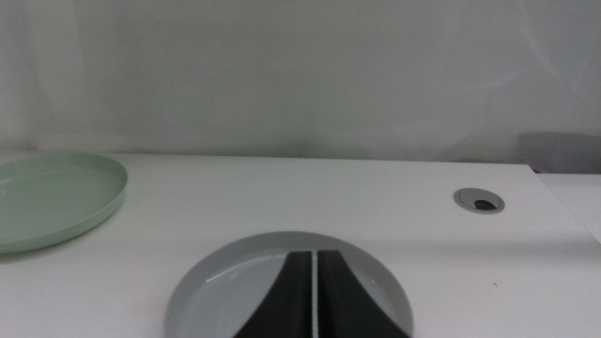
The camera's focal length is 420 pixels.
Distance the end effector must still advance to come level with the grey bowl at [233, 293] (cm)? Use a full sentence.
The forward offset of the grey bowl at [233, 293] from the gripper's fingertips along the approach axis is 19.1 centimeters.
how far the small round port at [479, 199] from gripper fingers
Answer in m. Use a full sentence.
From the fingertips, the distance to the small round port at [479, 199] comes to 0.445 meters.
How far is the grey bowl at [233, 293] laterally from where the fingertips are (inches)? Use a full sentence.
The side offset from the fingertips to the grey bowl at [233, 293] works out to 2.4 inches left.
